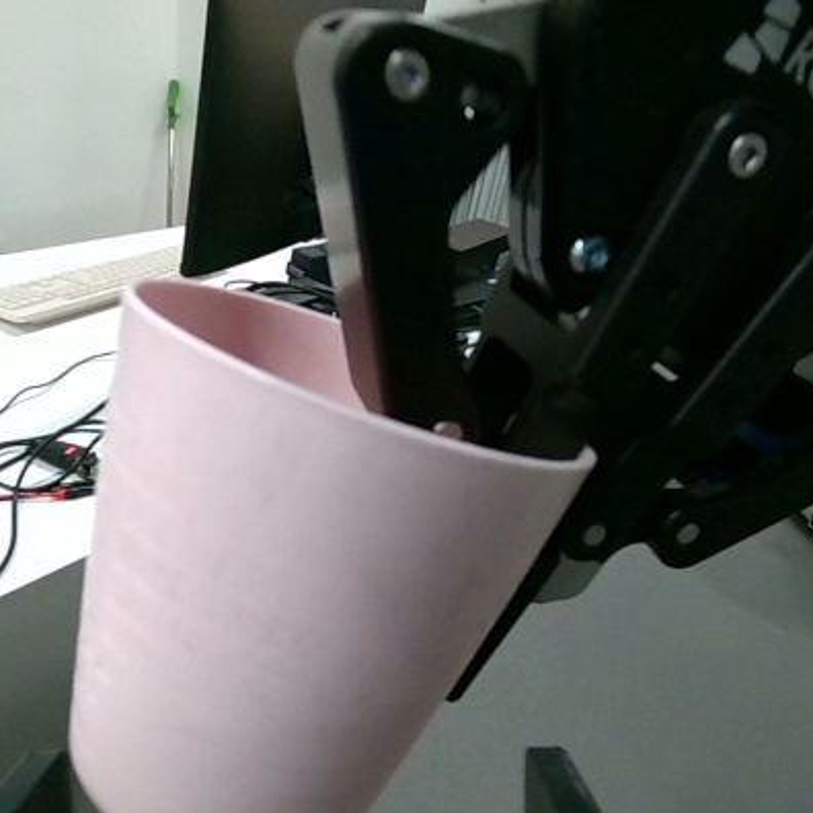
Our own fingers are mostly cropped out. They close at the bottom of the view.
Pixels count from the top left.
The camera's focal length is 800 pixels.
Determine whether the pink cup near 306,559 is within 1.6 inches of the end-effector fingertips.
No.

